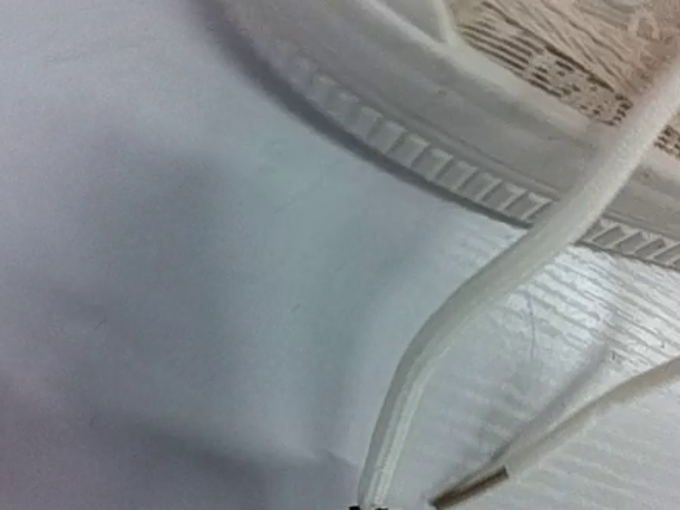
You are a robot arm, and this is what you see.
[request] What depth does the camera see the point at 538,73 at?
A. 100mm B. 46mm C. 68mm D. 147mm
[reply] C. 68mm
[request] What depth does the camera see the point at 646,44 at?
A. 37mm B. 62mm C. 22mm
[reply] B. 62mm
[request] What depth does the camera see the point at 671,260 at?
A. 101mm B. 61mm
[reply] A. 101mm
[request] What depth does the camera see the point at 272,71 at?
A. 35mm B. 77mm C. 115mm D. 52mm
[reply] C. 115mm
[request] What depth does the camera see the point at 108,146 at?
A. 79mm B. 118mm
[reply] B. 118mm
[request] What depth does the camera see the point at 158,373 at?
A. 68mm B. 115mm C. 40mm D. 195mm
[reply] B. 115mm
